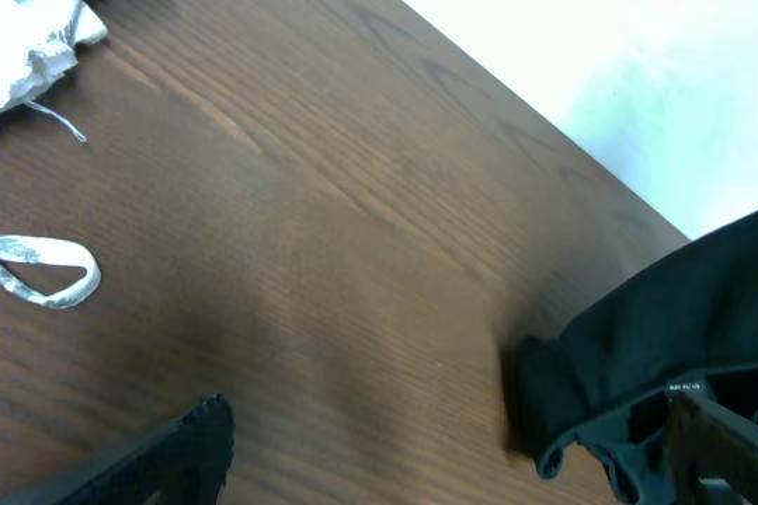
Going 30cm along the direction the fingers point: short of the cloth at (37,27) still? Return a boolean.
False
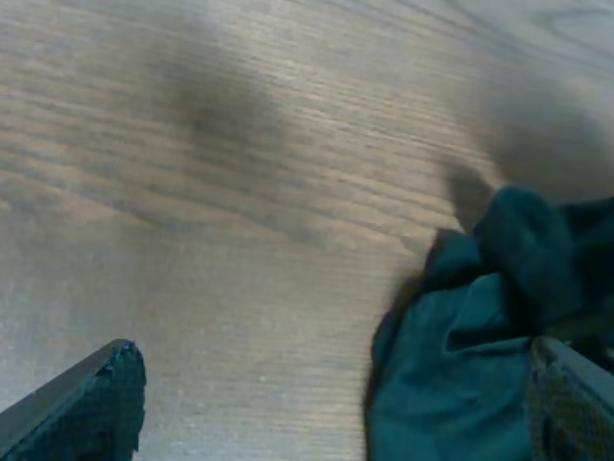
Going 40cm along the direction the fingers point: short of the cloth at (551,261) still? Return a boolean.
False
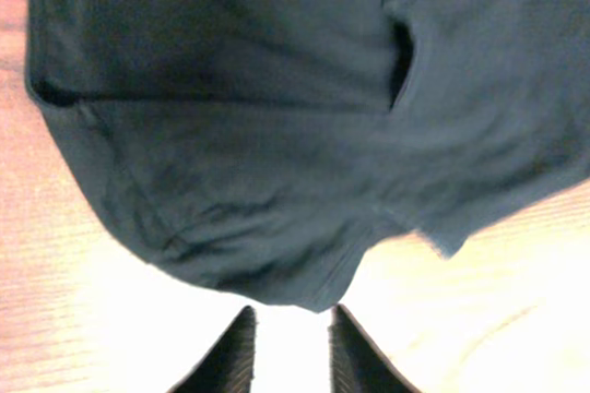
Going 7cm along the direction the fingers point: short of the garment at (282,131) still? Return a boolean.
True
